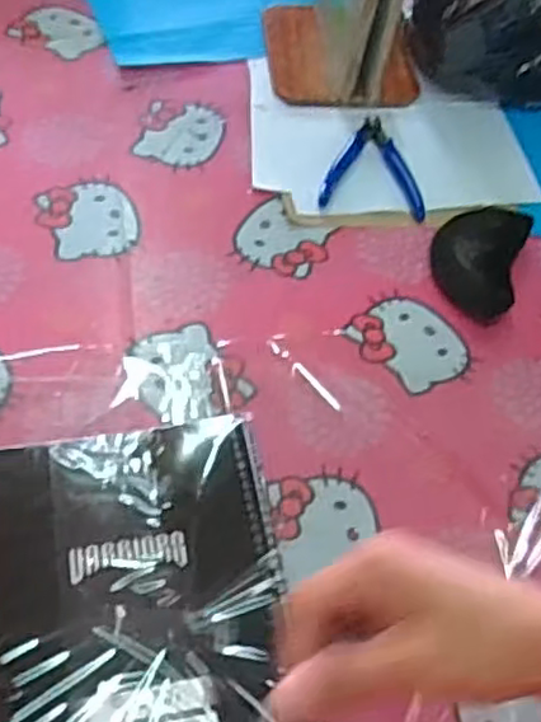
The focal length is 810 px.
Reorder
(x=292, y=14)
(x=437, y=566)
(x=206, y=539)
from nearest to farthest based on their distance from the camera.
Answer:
1. (x=437, y=566)
2. (x=206, y=539)
3. (x=292, y=14)

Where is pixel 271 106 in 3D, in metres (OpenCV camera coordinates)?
(0.000, -0.225, 0.722)

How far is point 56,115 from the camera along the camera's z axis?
0.686m

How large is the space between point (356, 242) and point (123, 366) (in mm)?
213

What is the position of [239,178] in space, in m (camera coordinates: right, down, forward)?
(-0.026, -0.150, 0.669)

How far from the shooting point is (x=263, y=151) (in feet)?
2.256

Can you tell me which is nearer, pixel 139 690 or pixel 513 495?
pixel 139 690

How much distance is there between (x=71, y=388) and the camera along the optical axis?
0.537 m

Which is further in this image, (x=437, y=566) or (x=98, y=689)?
(x=98, y=689)

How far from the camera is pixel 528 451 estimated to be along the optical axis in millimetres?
551

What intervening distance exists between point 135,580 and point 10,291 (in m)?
0.263

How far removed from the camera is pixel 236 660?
396mm

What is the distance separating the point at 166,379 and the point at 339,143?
0.279 m

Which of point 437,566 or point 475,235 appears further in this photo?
point 475,235

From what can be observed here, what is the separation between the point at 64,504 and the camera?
0.432 metres

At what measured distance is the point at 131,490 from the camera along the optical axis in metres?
0.439

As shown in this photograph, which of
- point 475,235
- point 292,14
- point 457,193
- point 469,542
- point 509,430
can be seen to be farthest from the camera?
point 292,14

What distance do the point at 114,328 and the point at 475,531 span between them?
27.7 centimetres

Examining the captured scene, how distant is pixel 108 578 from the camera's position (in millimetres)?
412

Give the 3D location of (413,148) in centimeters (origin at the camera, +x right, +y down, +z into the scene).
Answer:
(12.3, -18.4, 70.9)

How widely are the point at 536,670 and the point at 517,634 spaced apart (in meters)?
0.014

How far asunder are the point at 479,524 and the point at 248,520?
16.4cm

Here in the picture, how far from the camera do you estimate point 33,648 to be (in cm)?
38.8
